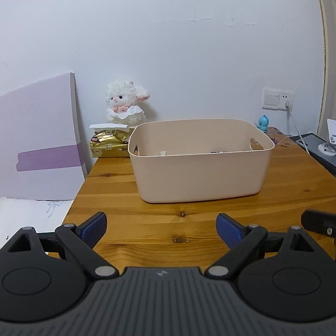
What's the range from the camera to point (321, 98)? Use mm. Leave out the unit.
708

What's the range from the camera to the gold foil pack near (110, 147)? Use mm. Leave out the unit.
567

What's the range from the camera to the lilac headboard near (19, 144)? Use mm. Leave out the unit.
675

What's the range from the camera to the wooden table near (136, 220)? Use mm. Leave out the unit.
357

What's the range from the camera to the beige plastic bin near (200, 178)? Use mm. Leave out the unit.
343

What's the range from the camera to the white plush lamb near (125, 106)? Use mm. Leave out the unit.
623

